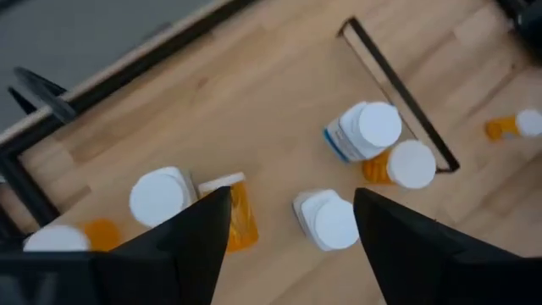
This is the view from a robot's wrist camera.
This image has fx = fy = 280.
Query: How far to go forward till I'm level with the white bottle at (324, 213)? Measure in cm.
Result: 9.1
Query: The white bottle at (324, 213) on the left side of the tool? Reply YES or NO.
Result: NO
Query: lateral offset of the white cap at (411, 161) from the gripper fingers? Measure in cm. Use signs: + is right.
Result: 11.4
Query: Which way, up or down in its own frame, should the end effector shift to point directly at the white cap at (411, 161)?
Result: down
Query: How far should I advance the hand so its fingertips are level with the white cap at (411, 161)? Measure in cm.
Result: 13.4
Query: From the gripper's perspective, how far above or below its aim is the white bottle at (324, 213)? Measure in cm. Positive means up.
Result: -6.2
